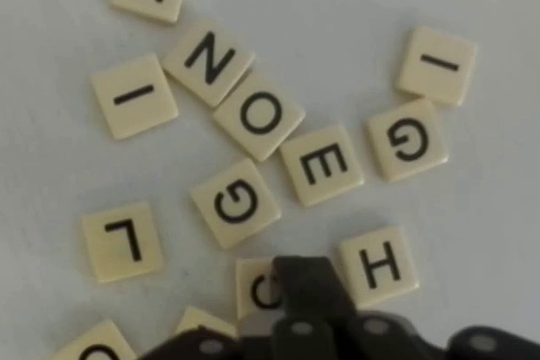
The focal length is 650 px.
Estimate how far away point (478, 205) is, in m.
0.18
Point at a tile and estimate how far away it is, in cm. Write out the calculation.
Position in the image: (439, 61)
Edge pixels: (406, 55), (470, 77)
Size in pixels = √((470 − 406)² + (77 − 55)²) = 68 px
Actual size ≈ 1.9 cm
Distance = focal length × actual size ÷ size in pixels = 650 × 1.9 ÷ 68 = 18.2 cm
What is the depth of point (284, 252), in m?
0.18
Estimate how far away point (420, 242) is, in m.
0.18
